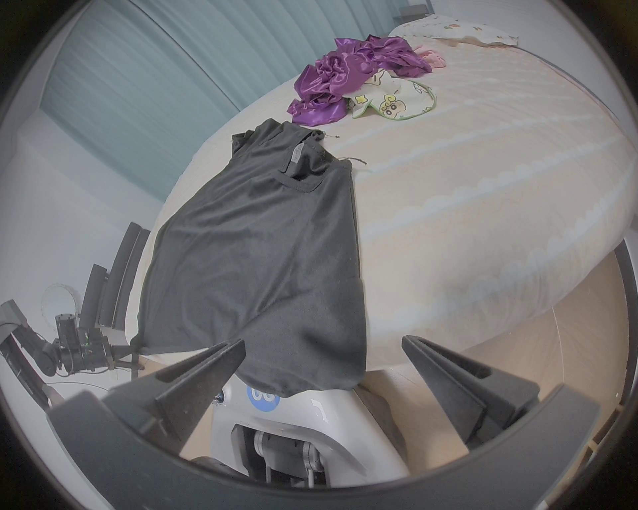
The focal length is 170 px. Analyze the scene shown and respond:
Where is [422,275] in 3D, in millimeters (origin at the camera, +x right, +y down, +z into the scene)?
(76, 15, 113)

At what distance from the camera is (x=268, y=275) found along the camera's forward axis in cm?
16.3

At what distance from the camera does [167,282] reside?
0.290 metres

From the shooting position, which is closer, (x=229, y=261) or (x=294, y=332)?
(x=294, y=332)

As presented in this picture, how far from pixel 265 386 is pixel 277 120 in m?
0.567

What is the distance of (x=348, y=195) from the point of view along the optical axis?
0.556ft

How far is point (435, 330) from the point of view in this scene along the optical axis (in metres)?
0.101

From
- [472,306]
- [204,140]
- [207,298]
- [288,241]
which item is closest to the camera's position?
[472,306]

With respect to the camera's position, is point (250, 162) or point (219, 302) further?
point (250, 162)

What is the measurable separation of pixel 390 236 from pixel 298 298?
9.0 cm

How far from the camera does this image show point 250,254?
0.193 metres

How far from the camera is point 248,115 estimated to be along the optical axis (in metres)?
0.678

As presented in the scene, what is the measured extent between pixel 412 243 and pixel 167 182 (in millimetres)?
2561

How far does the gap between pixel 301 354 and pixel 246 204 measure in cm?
22.0

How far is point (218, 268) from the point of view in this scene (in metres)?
0.216

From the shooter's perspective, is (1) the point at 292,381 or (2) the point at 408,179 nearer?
(1) the point at 292,381

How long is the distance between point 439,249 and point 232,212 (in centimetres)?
27.9

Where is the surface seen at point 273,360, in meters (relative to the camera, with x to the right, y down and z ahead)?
(-0.038, 0.089, 0.130)

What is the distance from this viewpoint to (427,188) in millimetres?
137

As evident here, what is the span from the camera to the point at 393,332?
11.2 centimetres

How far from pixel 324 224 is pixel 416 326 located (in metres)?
0.114

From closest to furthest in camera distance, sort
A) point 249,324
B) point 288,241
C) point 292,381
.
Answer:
point 292,381 < point 249,324 < point 288,241

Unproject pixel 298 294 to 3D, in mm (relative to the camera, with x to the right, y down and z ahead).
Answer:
(-16, 31, 135)
